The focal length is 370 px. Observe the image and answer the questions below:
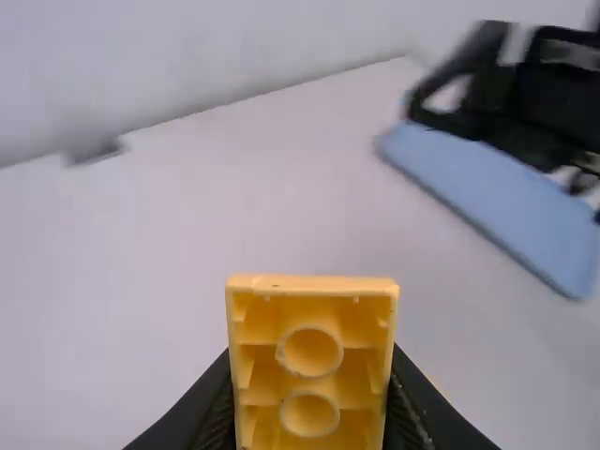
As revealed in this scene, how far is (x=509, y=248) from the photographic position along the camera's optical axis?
0.52 m

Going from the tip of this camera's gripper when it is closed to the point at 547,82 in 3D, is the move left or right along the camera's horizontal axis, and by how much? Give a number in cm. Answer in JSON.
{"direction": "right", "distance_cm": 13.2}

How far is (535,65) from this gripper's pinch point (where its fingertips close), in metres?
0.21

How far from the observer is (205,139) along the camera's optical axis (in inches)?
19.23

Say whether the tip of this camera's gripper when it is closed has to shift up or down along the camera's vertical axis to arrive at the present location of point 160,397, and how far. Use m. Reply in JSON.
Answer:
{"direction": "down", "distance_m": 0.094}

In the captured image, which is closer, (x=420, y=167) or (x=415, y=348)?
(x=415, y=348)

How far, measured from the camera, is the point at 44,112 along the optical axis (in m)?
0.38

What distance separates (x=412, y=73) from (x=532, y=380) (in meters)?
0.71

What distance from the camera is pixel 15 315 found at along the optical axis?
0.931 feet

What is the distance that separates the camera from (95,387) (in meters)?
0.27

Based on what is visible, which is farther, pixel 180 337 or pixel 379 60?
pixel 379 60

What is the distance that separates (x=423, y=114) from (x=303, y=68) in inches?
21.11

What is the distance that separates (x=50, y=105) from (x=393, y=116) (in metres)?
0.54

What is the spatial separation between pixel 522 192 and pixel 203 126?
0.54 meters

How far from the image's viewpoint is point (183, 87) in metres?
0.49

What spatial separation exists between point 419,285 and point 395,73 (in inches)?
22.92

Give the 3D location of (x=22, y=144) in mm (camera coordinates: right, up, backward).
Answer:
(-306, 90, -388)

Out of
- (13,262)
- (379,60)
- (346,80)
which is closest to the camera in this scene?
(13,262)

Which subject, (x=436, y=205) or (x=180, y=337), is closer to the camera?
(x=180, y=337)

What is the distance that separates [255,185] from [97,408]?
0.28m

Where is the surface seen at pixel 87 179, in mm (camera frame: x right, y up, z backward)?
(-237, 53, -390)

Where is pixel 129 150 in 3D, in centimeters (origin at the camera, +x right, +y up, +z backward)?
(-21.3, 9.4, -43.6)

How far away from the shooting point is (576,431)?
368 mm

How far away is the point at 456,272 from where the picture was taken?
46.5cm

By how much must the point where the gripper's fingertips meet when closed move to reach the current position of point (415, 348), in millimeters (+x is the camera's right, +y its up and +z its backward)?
(110, -89, -280)

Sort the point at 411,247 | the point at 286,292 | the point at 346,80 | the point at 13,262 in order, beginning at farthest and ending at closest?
the point at 346,80, the point at 411,247, the point at 13,262, the point at 286,292

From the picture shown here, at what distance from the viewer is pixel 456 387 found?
359 mm
